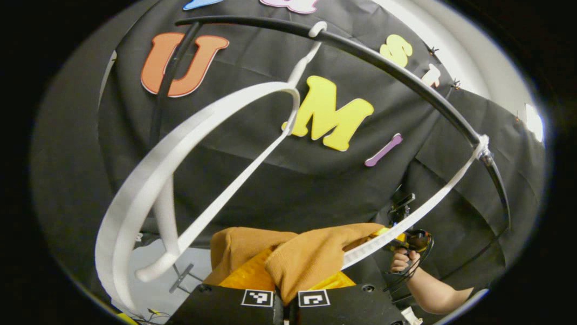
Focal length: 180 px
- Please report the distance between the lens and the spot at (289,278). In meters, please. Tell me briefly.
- Relative to the camera, the spot at (289,278) sits at a depth of 0.078m.
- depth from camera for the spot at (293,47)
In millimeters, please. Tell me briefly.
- The spot at (293,47) lies at roughly 459mm from the camera.
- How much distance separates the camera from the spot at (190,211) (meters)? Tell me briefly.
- The spot at (190,211) lies at roughly 0.745m from the camera.
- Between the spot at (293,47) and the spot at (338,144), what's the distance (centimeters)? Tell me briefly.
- Measured point to point, the spot at (293,47) and the spot at (338,144) are 49.0cm apart.
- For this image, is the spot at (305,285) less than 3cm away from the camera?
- no
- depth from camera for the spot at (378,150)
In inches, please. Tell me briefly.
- Seen from the camera, the spot at (378,150) lies at a depth of 30.9in.
